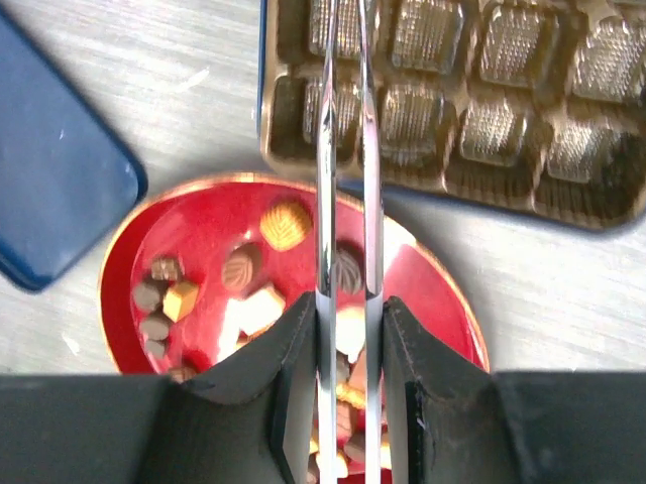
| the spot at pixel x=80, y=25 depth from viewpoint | 28.4 cm. |
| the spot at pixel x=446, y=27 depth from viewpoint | 21.9 cm. |
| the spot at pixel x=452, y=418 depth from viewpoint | 4.5 cm. |
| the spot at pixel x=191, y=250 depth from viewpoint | 33.2 cm. |
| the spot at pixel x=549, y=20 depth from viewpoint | 20.1 cm. |
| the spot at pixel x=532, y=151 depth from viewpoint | 21.5 cm. |
